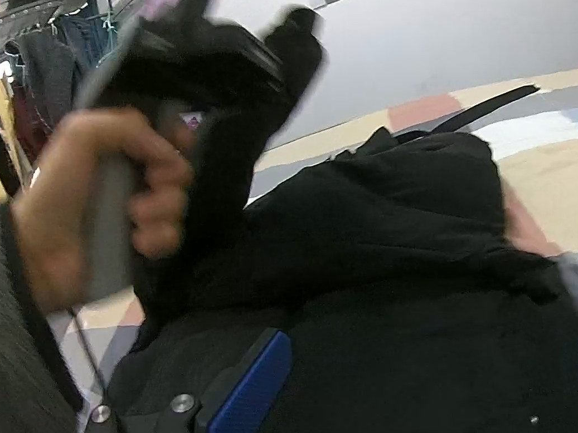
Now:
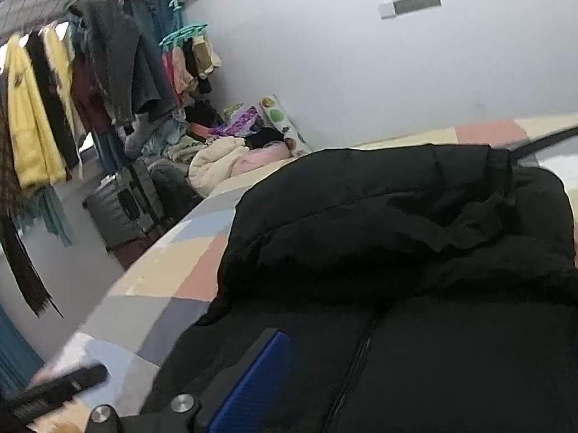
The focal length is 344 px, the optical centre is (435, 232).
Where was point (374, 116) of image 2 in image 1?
[315, 110]
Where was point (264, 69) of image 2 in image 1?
hidden
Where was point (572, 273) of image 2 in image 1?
[494, 252]
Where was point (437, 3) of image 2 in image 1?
out of view
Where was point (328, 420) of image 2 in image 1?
out of view
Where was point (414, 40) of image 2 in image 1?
[348, 28]
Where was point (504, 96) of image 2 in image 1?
[444, 73]
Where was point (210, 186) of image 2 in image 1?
hidden
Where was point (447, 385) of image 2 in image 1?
[350, 405]
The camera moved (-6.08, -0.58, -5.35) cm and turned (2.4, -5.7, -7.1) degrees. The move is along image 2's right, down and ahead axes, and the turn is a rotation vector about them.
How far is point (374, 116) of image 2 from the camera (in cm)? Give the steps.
Match in image 1: (315, 110)
Lens distortion: too large to triangulate
Depth: about 198.7 cm
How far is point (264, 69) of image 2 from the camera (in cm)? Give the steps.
Match in image 1: hidden, so can't triangulate
Depth: about 185.5 cm
